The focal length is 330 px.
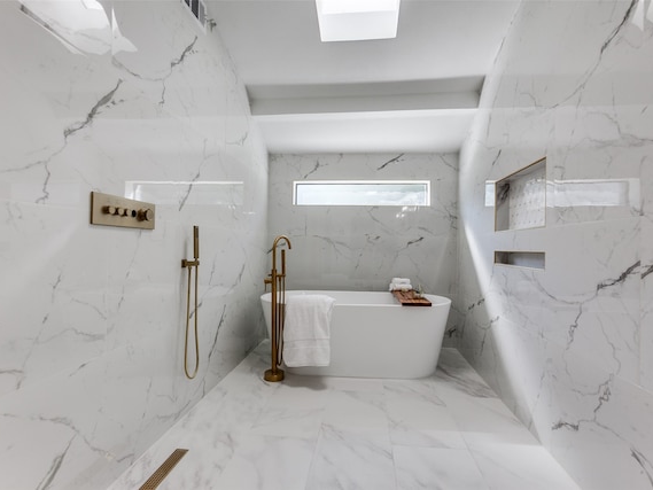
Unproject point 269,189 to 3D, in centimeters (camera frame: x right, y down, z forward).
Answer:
(-65, -63, 380)

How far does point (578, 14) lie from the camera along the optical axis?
1489mm

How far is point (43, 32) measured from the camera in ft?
3.50

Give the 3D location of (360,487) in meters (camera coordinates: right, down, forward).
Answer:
(0.15, 1.05, 1.45)

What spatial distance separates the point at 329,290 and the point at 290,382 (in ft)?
4.20

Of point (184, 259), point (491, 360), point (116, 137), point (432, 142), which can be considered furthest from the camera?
point (432, 142)

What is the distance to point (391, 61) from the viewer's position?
2560 millimetres

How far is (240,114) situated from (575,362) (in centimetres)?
274

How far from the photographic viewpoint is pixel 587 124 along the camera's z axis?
1.42m

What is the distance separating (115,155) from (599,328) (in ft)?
6.85

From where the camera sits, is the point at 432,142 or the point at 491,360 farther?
the point at 432,142

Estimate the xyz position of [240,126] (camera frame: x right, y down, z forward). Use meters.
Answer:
(-0.71, -0.98, 2.78)

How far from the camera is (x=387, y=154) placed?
3.72 metres

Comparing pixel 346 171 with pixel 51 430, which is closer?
pixel 51 430

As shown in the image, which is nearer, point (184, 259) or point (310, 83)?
point (184, 259)

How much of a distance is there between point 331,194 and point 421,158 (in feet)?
3.52

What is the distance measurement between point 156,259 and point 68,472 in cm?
89

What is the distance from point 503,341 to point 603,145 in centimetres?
140

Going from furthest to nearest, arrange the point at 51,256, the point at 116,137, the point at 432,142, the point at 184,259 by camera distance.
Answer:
the point at 432,142, the point at 184,259, the point at 116,137, the point at 51,256

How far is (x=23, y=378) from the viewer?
1.03 metres

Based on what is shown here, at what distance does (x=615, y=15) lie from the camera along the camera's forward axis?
1.26 meters

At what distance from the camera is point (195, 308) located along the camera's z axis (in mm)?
2033

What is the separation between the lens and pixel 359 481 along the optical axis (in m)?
1.48
